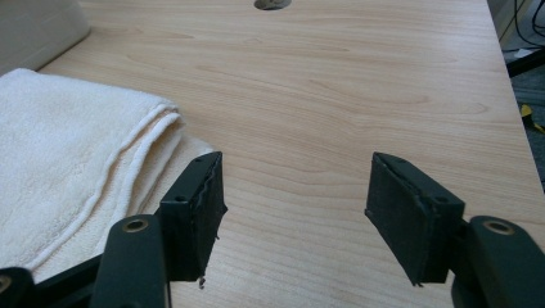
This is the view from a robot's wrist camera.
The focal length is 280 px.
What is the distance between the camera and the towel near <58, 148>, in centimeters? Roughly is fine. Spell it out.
sixteen centimetres
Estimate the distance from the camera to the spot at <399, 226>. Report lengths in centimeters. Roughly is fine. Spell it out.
eight centimetres
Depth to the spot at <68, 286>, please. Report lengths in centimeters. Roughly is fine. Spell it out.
six centimetres
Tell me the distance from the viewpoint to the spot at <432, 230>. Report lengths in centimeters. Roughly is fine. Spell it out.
seven centimetres
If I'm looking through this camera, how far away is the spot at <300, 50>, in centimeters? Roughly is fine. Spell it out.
twenty-eight centimetres
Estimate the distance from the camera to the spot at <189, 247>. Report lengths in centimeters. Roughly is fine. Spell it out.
seven centimetres
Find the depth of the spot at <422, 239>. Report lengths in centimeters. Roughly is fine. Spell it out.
seven centimetres
